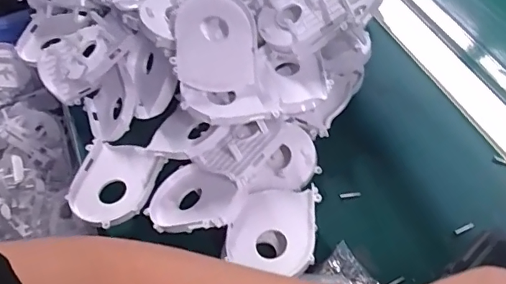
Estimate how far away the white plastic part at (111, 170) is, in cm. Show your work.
Endpoints: (132, 146), (93, 224)
True size ~ 7.5 cm
Size in the image = sqrt((132 - 93)**2 + (224 - 146)**2) = 87 px
Focal length ~ 470 px
Distance from the camera = focal length * true size / size in the image = 470 * 7.5 / 87 = 40.5 cm
